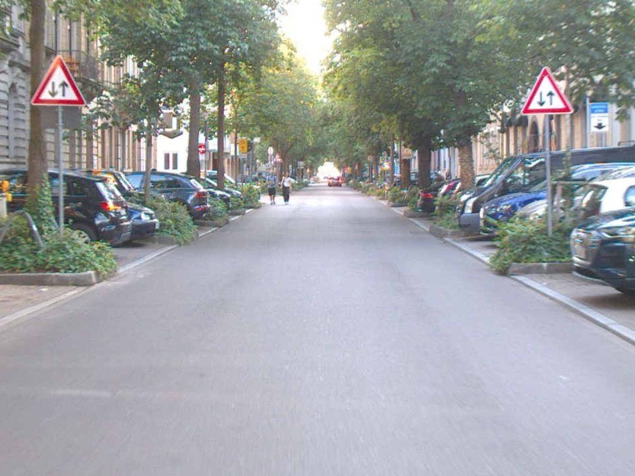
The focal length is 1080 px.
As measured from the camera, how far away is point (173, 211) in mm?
26973

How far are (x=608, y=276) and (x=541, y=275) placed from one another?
14.2 feet

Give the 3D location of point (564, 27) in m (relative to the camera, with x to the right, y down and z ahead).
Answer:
(4.37, -3.55, 18.94)

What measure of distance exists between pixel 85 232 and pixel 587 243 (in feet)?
25.8

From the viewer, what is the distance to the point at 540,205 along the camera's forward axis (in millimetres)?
20307

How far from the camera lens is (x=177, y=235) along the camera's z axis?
25719 millimetres

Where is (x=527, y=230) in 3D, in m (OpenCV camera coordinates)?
(3.48, -0.12, 17.92)

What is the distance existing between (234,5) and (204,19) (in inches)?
52.6

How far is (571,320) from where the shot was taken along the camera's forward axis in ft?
40.2

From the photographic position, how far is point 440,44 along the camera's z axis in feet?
97.3

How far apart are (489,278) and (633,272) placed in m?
4.83

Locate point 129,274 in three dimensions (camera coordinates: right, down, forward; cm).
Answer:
(-313, 58, 1799)

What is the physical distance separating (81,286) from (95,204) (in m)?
4.12

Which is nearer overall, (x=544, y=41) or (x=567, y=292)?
(x=567, y=292)

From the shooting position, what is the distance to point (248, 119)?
5213 cm

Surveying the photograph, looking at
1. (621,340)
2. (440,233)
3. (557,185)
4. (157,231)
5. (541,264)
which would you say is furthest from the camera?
(440,233)

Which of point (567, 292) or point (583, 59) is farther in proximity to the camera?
point (583, 59)

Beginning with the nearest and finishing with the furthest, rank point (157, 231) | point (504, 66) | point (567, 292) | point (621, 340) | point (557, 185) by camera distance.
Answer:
1. point (621, 340)
2. point (567, 292)
3. point (557, 185)
4. point (157, 231)
5. point (504, 66)

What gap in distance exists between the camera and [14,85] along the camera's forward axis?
34268 millimetres

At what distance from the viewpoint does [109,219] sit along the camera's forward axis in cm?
1992

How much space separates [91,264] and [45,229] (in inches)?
39.6

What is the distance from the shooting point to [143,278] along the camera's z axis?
56.8ft

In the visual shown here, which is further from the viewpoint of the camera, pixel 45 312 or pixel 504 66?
pixel 504 66
